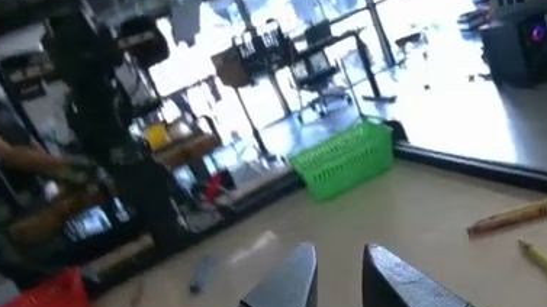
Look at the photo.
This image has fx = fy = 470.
point-to-point distance the surface at (x=317, y=125)–the surface at (x=528, y=48): 157 centimeters.
camera depth of the surface at (x=528, y=48): 316 centimeters.
depth of the surface at (x=317, y=125): 362 centimeters.
closer to viewer the surface at (x=218, y=87) vs the surface at (x=270, y=174): The surface at (x=270, y=174).
the surface at (x=270, y=174) distance from the surface at (x=530, y=28): 301 centimeters.
estimated depth of the surface at (x=502, y=23): 323 centimeters.
